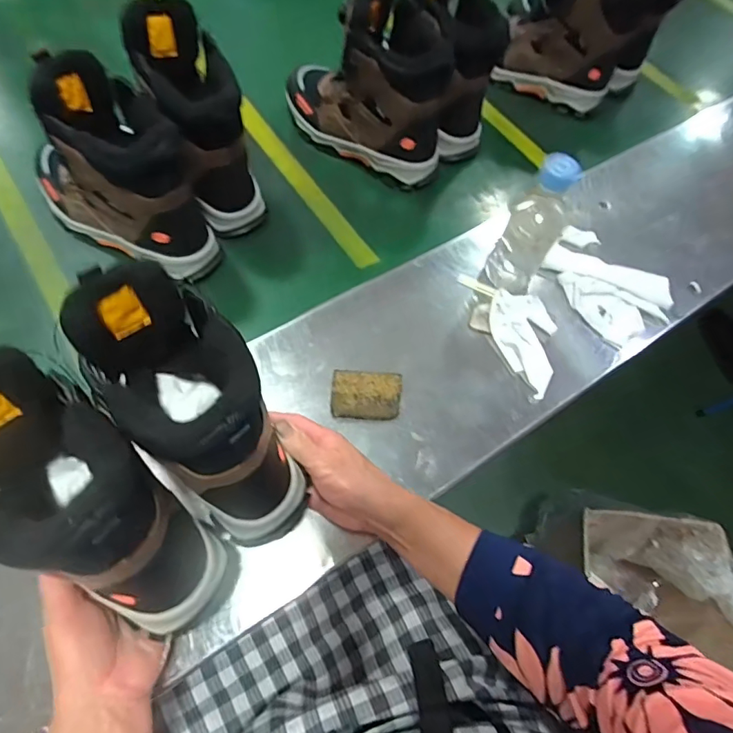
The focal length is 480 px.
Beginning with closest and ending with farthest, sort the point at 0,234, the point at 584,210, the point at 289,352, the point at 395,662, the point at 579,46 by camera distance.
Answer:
the point at 395,662 → the point at 289,352 → the point at 0,234 → the point at 584,210 → the point at 579,46

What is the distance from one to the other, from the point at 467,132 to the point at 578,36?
0.779ft

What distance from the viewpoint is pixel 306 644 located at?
473 millimetres

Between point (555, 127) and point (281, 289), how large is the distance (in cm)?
55.9

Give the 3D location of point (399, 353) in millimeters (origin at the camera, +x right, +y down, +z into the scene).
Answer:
(36, -15, 526)

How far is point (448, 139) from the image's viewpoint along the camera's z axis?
2.174ft

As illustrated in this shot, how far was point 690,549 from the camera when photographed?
889mm

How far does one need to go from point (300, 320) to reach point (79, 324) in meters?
0.254

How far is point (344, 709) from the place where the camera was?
37.9 centimetres

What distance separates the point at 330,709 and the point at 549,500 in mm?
745

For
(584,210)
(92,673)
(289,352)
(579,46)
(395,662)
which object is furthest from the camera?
(579,46)

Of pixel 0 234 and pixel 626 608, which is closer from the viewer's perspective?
pixel 626 608

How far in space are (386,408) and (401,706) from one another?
9.75 inches

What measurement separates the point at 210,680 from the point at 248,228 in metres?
0.494

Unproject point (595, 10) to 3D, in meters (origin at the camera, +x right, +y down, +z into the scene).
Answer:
(0.324, -0.503, 0.675)

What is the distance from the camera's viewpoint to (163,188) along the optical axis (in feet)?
1.499

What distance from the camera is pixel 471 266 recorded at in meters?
0.581

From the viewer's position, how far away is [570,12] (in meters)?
0.697

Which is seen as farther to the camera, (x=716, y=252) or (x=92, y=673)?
(x=716, y=252)

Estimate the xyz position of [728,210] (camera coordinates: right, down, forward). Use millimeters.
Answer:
(527, -227, 696)

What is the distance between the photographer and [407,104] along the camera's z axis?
57.4 centimetres

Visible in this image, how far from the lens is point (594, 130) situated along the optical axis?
0.818 m

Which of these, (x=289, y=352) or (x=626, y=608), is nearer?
(x=626, y=608)
